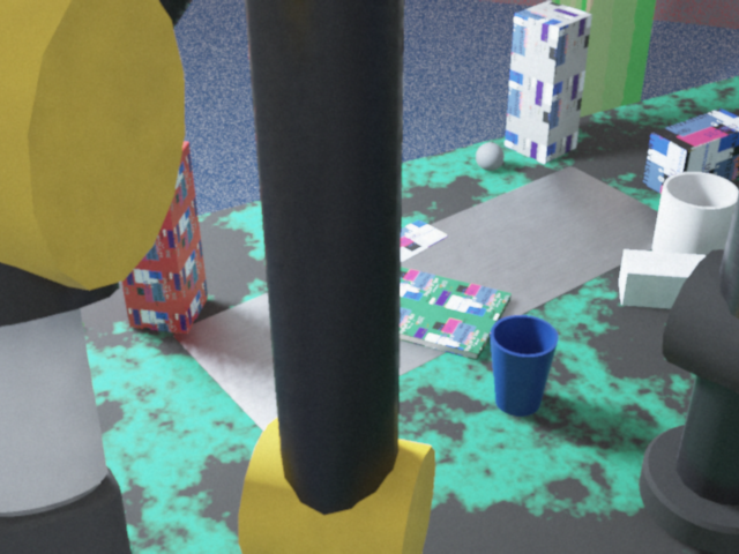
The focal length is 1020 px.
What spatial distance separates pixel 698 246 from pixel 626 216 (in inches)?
5.67

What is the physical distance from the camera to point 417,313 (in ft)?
3.781

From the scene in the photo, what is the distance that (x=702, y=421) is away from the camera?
0.855m

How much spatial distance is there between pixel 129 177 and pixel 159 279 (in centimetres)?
75.5

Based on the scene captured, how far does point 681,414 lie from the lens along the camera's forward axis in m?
1.027

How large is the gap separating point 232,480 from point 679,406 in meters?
0.455

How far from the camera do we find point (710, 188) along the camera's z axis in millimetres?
1254

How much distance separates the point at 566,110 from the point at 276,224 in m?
0.946

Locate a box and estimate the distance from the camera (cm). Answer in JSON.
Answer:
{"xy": [699, 148], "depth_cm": 133.6}

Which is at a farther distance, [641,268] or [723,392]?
[641,268]

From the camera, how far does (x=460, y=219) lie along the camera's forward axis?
52.58 inches

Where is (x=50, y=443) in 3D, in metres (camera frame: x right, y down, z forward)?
(-0.114, 0.060, 0.364)

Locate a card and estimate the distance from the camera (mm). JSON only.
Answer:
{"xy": [418, 238], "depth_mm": 1298}

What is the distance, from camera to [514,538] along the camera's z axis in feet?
2.948

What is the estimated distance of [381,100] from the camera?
20.95 inches

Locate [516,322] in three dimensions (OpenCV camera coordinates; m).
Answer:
(0.148, 0.046, 1.024)

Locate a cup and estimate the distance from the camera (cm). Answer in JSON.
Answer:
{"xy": [521, 371], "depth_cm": 98.3}

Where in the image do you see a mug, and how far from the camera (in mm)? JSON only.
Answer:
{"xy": [694, 222], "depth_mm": 1195}

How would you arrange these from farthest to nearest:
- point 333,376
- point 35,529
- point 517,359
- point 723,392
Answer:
1. point 517,359
2. point 723,392
3. point 333,376
4. point 35,529

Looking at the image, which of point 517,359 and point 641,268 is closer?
point 517,359

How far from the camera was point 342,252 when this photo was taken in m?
0.570
